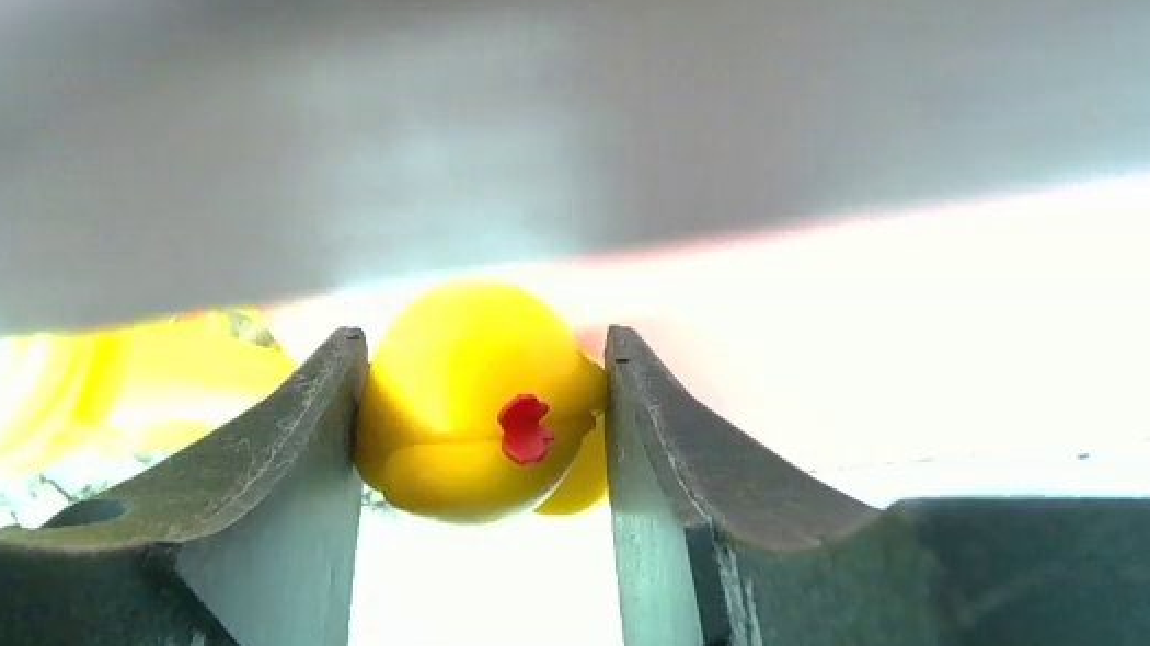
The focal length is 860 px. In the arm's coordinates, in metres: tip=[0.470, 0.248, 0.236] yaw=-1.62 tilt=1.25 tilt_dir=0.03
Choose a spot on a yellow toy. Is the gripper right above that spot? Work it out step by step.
Yellow toy: at (483, 408)
Going straight down, the gripper lands at: (489, 352)
Error right in the image ~ 0.005 m
Error up in the image ~ -0.013 m
Image right, in the arm's axes = (cos(yaw), sin(yaw)) = (cos(-1.62), sin(-1.62)) = (-0.049, -0.999)
Image up, in the arm's axes = (-sin(yaw), cos(yaw)) = (0.999, -0.049)
Move = error right * image right + error up * image up = 0.005 * (-0.049, -0.999) + (-0.013) * (0.999, -0.049) = (-0.013, -0.004) m
New position = tip + move = (0.470, 0.248) + (-0.013, -0.004) = (0.457, 0.244) m
Length of the move = sqrt((-0.013)**2 + (-0.004)**2) = 0.014 m
Lined up (within 0.02 m)? 0.014 < 0.02, so yes
